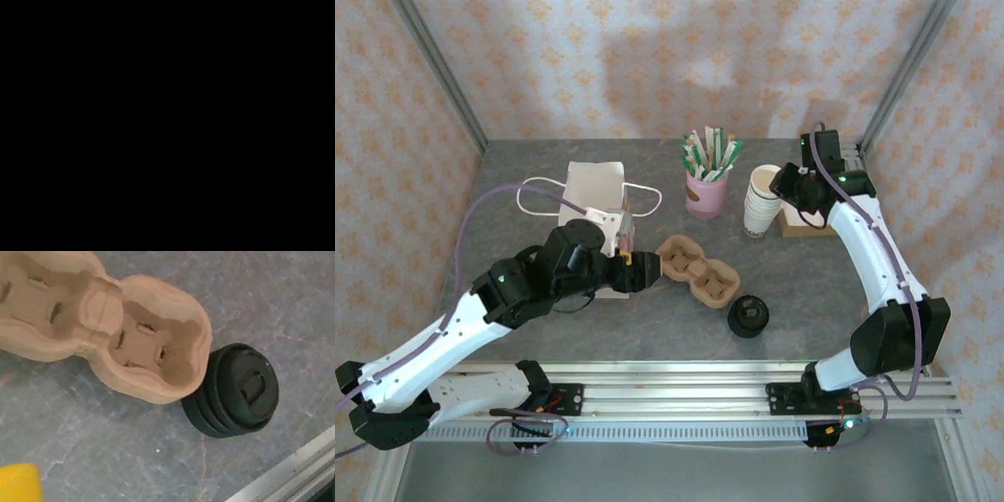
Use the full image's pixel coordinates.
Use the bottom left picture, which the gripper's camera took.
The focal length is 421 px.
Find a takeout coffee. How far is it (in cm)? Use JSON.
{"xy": [235, 389], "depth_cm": 38.7}
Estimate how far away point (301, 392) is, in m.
0.522
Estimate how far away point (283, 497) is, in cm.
45.6
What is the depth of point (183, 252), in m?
0.509
